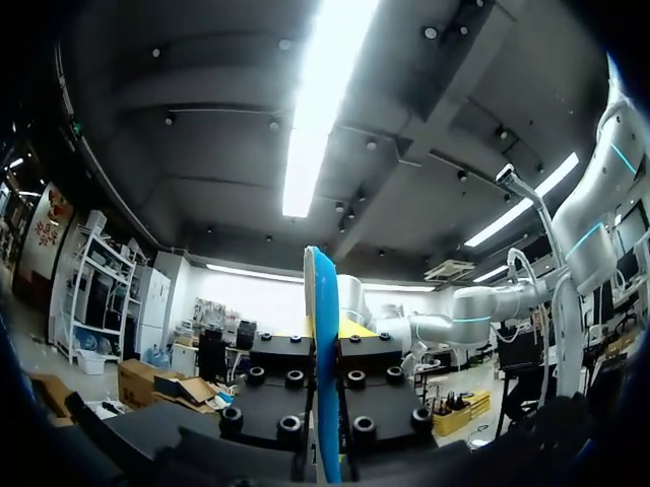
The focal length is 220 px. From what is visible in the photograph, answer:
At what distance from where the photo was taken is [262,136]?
99.30 inches

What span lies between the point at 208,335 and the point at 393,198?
361.1 centimetres

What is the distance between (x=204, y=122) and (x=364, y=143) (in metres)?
2.17

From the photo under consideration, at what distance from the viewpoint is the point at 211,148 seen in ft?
8.69

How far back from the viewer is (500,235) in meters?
3.72

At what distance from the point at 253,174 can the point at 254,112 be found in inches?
44.47

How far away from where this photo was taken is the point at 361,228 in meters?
3.68

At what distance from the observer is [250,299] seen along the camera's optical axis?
4.63m

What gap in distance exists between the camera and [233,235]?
15.686 feet

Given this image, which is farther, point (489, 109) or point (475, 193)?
point (475, 193)

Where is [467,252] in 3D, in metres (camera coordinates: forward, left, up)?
(4.450, -3.443, -0.353)

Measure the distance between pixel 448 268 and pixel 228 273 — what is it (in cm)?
526.3

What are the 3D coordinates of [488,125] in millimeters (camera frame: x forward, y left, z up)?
(1862, -2035, 1425)

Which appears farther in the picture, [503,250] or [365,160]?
[503,250]

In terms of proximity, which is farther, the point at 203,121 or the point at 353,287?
the point at 203,121

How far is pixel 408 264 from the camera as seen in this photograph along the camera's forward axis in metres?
5.28

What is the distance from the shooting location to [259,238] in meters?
4.92

